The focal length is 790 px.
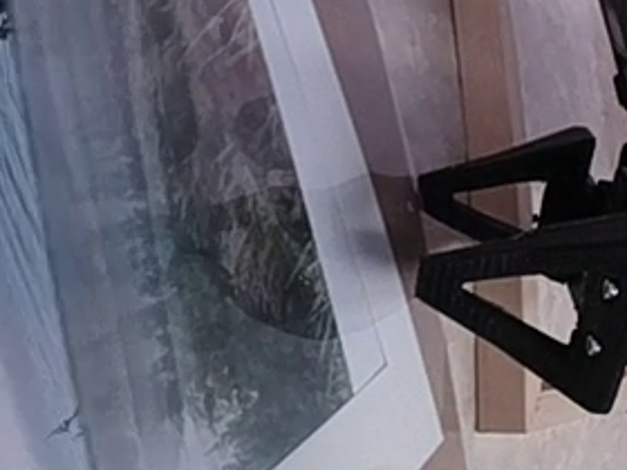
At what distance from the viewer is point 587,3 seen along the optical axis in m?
0.595

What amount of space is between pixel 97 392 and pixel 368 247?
133 millimetres

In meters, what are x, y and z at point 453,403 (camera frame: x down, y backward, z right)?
(0.074, -0.340, 0.062)

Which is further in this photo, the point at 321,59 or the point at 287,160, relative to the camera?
the point at 321,59

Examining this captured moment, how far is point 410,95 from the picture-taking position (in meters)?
0.345

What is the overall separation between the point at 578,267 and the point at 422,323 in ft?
0.300

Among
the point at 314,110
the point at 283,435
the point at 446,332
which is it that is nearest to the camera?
the point at 283,435

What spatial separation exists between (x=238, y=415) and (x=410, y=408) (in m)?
0.098

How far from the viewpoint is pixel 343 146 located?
29.7cm

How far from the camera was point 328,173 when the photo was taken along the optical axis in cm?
28.7

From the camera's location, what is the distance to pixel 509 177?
0.311 m

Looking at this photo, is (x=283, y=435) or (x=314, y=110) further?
(x=314, y=110)

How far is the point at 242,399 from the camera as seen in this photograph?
240mm

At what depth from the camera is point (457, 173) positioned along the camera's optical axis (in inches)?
12.72

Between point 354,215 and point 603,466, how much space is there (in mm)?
309

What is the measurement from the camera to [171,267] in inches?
8.83

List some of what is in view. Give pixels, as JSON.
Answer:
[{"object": "clear sheet", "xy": [146, 30]}]

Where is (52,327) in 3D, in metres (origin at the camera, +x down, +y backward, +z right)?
(0.024, -0.191, -0.065)
